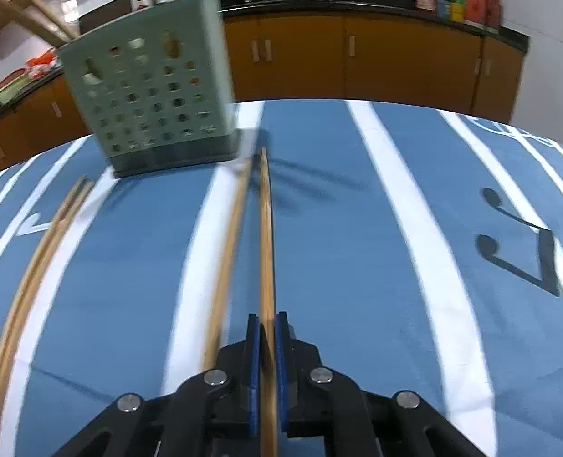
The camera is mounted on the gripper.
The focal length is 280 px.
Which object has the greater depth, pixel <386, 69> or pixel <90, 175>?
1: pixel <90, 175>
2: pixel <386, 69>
2
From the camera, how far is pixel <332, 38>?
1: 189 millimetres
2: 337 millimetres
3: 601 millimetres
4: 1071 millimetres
4
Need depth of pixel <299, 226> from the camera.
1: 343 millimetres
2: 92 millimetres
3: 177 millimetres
3
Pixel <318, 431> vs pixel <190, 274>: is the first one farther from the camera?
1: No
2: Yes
1
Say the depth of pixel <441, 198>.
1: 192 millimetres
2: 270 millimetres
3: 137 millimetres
1
